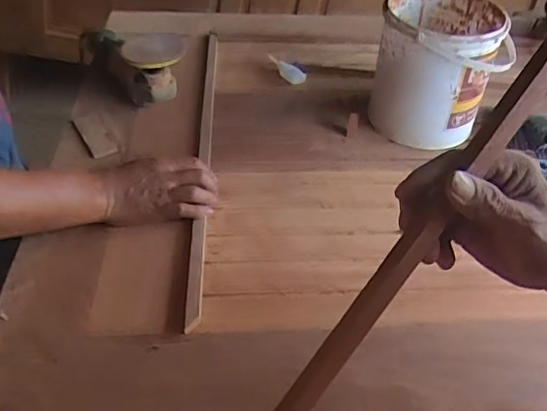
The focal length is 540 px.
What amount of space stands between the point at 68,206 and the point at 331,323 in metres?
0.34

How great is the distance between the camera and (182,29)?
1.20 metres

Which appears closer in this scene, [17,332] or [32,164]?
[17,332]

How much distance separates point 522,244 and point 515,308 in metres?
0.33

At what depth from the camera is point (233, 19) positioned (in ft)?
3.53

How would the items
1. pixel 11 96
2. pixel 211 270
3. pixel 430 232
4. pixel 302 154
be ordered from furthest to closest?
pixel 11 96, pixel 302 154, pixel 211 270, pixel 430 232

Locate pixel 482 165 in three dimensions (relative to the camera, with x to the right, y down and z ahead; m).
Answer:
(0.136, -0.026, 0.347)

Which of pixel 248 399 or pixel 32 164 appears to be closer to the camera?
pixel 248 399

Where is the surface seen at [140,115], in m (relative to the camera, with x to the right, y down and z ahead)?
(-0.213, -0.145, 0.874)

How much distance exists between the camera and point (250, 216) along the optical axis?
0.72 meters

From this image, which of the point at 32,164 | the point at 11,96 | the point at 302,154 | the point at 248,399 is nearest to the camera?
the point at 248,399

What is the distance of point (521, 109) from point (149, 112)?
2.124 ft

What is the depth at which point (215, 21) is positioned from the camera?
1094 millimetres

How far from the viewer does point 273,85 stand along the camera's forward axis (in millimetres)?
943

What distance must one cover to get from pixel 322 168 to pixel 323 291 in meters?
0.21

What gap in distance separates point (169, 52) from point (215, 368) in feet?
1.76

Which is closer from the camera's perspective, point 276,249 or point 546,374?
point 546,374

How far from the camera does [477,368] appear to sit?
22.38 inches

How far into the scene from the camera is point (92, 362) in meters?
0.56

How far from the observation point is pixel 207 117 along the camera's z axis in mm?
951

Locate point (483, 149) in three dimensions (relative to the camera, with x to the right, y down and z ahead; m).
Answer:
(0.137, -0.037, 0.347)

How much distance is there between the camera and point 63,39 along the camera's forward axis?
2013 millimetres

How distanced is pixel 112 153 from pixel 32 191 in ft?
0.68
